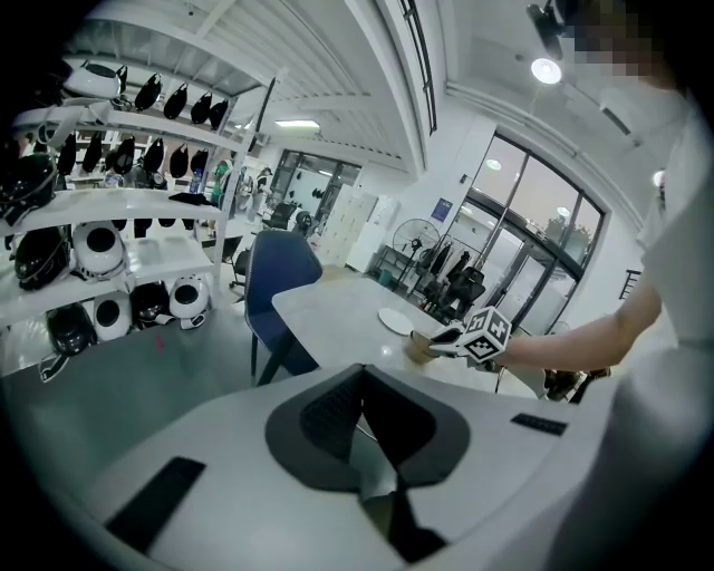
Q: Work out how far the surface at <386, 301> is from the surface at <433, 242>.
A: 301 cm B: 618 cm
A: A
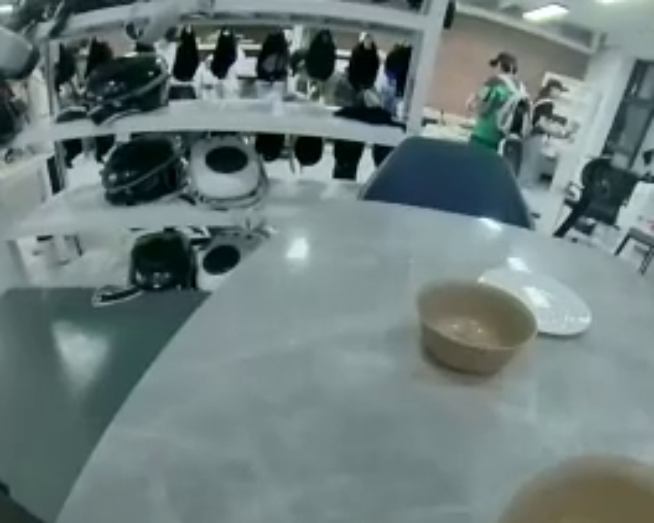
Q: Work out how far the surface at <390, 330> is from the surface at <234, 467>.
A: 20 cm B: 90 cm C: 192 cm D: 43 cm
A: A
